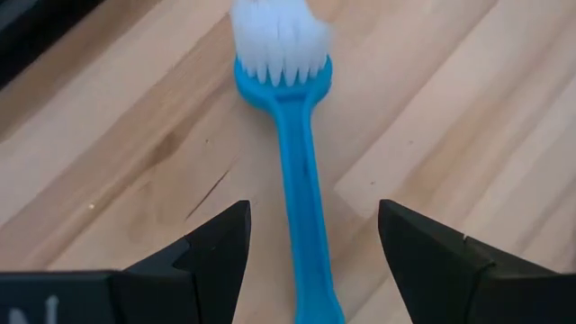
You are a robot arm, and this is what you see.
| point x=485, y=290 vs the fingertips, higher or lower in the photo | lower |
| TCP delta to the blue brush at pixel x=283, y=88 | left: 1.3cm, up: 4.5cm, forward: 1.0cm |
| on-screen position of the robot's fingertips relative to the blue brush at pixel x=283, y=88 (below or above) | below |
